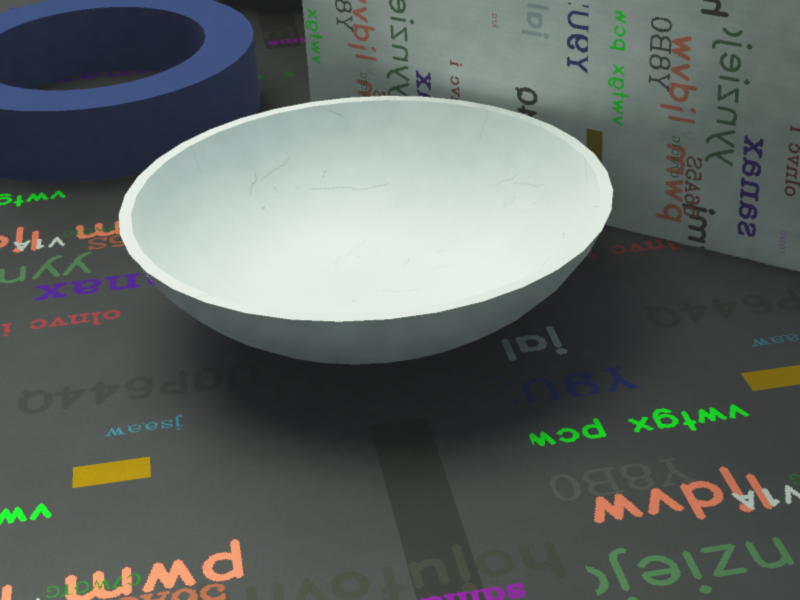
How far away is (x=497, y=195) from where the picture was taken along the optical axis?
0.409 metres

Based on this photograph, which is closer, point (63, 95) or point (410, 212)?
point (410, 212)

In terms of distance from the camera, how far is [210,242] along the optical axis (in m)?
0.397

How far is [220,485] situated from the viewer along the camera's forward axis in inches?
12.79

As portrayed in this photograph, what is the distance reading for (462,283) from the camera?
387 mm

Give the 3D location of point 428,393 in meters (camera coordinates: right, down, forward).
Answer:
(0.007, 0.022, 0.352)

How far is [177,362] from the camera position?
1.209 feet

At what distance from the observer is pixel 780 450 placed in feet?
1.070

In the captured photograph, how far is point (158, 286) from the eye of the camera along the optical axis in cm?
34.7

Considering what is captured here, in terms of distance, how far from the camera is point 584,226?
1.211 feet

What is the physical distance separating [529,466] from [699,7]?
12.8 cm

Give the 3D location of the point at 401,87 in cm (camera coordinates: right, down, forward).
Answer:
(0.0, -6.2, 43.6)

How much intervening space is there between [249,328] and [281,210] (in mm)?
89

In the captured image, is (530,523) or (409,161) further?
(409,161)

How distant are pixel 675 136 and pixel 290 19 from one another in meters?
0.228

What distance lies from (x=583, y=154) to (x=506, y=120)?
0.033 metres

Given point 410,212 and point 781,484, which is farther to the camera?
point 410,212
